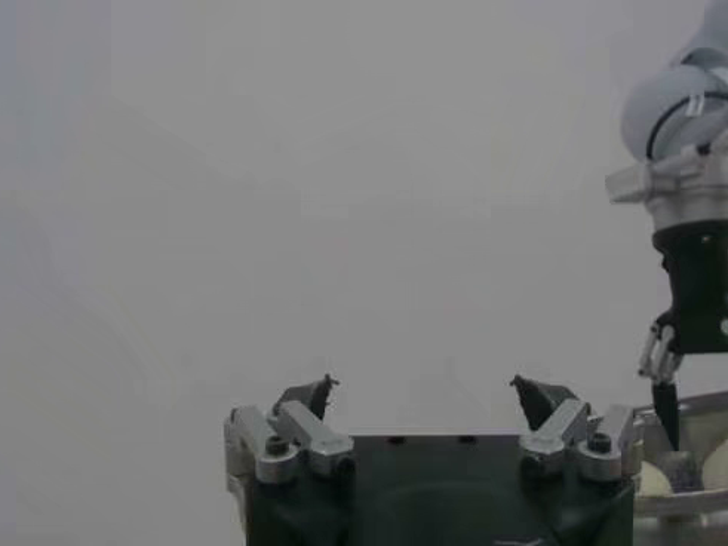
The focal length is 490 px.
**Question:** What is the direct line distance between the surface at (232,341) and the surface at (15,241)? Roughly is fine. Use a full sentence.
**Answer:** The distance separating the surface at (232,341) and the surface at (15,241) is roughly 308 mm.

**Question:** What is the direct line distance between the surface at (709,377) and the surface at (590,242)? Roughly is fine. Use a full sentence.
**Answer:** The distance separating the surface at (709,377) and the surface at (590,242) is roughly 269 mm.

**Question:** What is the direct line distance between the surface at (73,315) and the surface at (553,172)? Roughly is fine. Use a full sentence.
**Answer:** The distance separating the surface at (73,315) and the surface at (553,172) is roughly 704 mm.

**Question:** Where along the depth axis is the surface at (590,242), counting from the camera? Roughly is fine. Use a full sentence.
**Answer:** Measured from the camera, the surface at (590,242) is 720 mm away.

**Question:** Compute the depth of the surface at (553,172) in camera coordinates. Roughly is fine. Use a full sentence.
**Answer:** The surface at (553,172) lies at roughly 732 mm from the camera.

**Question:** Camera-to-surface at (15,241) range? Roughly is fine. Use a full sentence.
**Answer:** From the lens, the surface at (15,241) is about 662 mm away.

